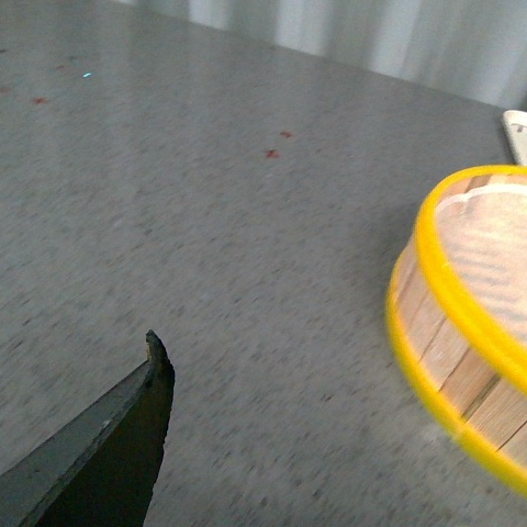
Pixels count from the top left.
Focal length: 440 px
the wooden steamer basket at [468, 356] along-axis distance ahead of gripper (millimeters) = 68
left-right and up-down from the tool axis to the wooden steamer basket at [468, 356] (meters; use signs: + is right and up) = (+0.059, -0.057)
